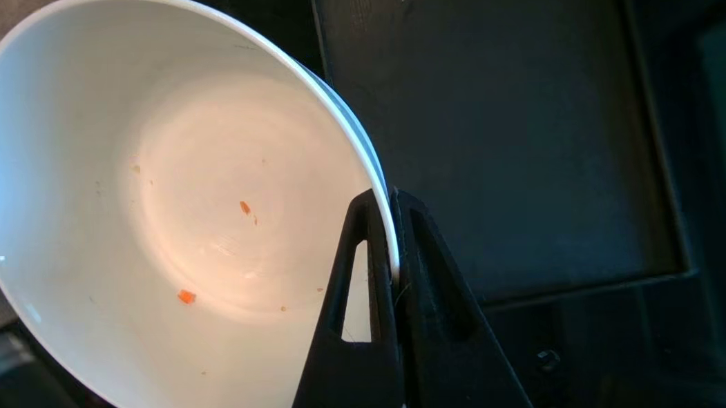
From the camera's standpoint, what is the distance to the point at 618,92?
0.371 metres

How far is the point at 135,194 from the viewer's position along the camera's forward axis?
175mm

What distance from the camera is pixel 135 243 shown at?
0.585 ft

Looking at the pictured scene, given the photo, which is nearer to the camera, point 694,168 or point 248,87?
point 248,87

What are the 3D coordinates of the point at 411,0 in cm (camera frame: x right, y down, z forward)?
(4.0, -17.1, 38.2)

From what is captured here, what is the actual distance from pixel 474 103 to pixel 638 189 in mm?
147

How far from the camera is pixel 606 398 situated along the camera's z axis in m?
0.342

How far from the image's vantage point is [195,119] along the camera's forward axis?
6.52 inches

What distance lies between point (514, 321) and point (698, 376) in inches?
5.78

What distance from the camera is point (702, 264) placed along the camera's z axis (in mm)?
359

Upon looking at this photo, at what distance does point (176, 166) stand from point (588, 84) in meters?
0.335

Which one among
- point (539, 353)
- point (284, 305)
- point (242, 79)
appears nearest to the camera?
point (242, 79)

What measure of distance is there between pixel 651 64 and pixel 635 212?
128 mm

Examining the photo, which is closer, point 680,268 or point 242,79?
point 242,79

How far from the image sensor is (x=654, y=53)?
0.383 m

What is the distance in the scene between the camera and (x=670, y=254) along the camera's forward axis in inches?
14.01

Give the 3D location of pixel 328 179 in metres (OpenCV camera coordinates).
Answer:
(-0.013, -0.009, 0.162)

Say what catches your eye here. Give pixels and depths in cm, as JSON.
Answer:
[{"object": "black tray", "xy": [494, 106], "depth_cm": 36.9}, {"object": "scraps", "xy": [186, 296], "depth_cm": 18.1}, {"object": "dish", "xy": [149, 210], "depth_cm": 17.8}]
